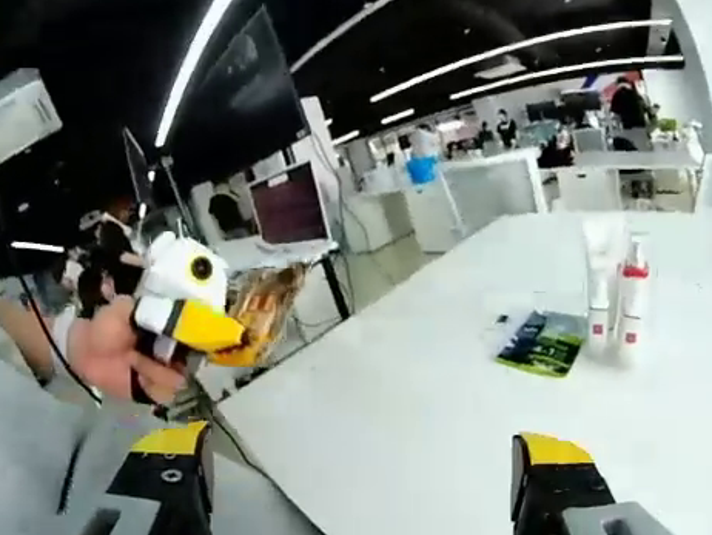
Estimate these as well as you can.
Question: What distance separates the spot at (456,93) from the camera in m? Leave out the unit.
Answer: 5.20

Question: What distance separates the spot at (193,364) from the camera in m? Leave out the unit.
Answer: 0.22

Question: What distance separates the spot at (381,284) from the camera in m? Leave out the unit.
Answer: 2.90

